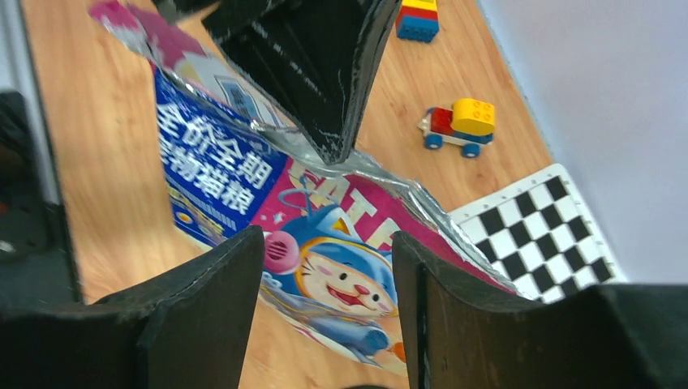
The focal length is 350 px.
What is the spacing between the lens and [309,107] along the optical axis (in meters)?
0.157

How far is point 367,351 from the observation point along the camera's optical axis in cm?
30.1

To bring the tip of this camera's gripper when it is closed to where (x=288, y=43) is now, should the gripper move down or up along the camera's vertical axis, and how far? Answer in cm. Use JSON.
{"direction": "up", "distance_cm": 7.7}

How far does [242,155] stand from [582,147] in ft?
1.894

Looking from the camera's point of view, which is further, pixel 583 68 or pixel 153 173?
pixel 583 68

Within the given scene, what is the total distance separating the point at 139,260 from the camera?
402 mm

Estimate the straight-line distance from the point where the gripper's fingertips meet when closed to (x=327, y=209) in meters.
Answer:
0.070

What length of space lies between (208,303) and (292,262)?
162mm

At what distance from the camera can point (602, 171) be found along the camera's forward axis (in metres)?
0.549

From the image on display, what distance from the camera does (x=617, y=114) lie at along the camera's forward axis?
1.670 ft

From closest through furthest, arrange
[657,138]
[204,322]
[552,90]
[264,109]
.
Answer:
[204,322] < [264,109] < [657,138] < [552,90]

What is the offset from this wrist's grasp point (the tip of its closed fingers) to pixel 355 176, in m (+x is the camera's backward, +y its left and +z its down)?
(-0.039, -0.014, -0.027)

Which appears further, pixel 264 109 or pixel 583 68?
pixel 583 68

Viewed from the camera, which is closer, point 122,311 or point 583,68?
point 122,311

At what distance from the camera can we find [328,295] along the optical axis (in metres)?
0.255

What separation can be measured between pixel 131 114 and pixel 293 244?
0.338 m

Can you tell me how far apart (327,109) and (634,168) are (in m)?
0.564

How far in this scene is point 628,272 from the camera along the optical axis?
1.819ft

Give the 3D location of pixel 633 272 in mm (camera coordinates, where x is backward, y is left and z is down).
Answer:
(-547, -465, 127)

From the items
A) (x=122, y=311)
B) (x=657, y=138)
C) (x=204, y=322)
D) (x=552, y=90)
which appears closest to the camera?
(x=122, y=311)

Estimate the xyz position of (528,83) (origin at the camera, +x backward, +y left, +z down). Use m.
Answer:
(-0.622, -0.338, -0.196)

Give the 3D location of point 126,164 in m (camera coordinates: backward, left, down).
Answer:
(-0.426, 0.264, -0.034)

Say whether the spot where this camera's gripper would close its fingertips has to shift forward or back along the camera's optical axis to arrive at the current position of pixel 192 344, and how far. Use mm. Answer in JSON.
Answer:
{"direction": "back", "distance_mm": 69}

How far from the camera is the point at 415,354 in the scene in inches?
4.12

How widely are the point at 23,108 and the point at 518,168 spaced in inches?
27.24

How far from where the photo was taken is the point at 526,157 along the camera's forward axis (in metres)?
0.585

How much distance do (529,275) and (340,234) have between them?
425 millimetres
